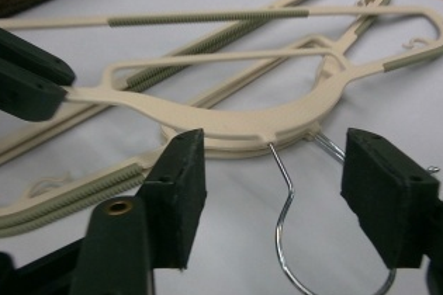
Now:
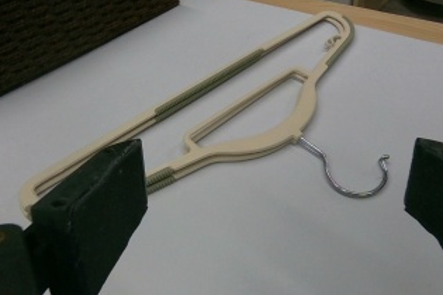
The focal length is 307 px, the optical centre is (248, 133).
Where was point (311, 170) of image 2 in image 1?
[331, 181]
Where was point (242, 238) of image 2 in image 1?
[231, 276]
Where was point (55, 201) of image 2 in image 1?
on the gripper
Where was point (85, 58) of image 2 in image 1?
[50, 4]
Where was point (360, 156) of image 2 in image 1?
hidden
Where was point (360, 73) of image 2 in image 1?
[399, 49]
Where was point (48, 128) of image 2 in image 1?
out of view
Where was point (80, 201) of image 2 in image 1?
on the gripper
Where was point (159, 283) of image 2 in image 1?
out of view
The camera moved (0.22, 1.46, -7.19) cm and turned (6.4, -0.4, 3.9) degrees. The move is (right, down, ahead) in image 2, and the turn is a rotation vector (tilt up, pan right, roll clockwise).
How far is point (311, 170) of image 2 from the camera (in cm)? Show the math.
Same point in image 1: (331, 181)
Lens distortion: small
Corrected for the turn = (331, 181) rotated by (-6.4, 0.4, -3.9) degrees = (340, 211)
Disparity in y = 211 − 170 = 41 px
Pixels from centre = 211 − 133 = 78 px
Depth = (focal length × move down − pixels from centre × move ahead) ÷ disparity = (307 × 1.46 − 78 × (-7.19)) ÷ 41 = (448.22 − (-560.82)) ÷ 41 = 1009.04 ÷ 41 = 24.6 cm
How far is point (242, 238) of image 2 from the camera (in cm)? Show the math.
Same point in image 1: (231, 276)
Lens distortion: small
Corrected for the turn = (231, 276) rotated by (-6.4, 0.4, -3.9) degrees = (244, 321)
Disparity in y = 321 − 238 = 83 px
Pixels from centre = 321 − 133 = 188 px
Depth = (focal length × move down − pixels from centre × move ahead) ÷ disparity = (307 × 1.46 − 188 × (-7.19)) ÷ 83 = (448.22 − (-1351.72)) ÷ 83 = 1799.94 ÷ 83 = 21.7 cm
